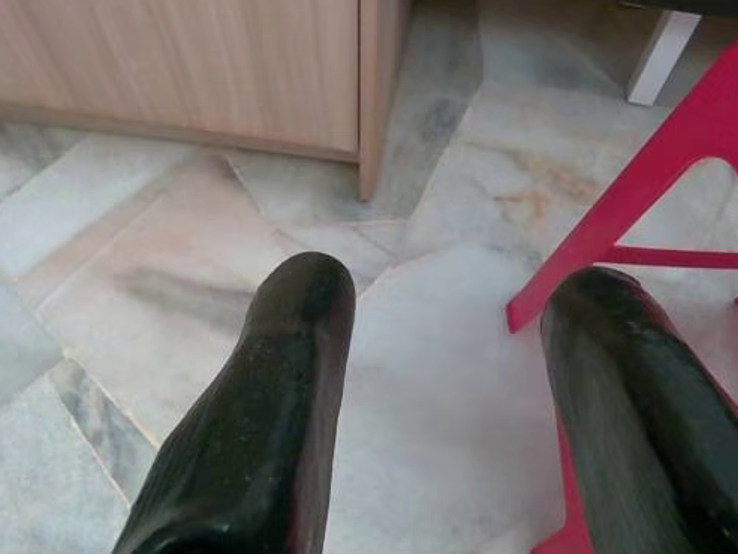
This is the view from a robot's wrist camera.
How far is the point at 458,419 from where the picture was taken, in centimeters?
64.3 cm

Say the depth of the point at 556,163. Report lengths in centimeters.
82.6 cm

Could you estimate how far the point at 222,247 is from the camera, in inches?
29.3 in

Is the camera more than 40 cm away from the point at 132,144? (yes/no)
yes

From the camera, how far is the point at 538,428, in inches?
25.2 in

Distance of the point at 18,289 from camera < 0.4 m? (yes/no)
no

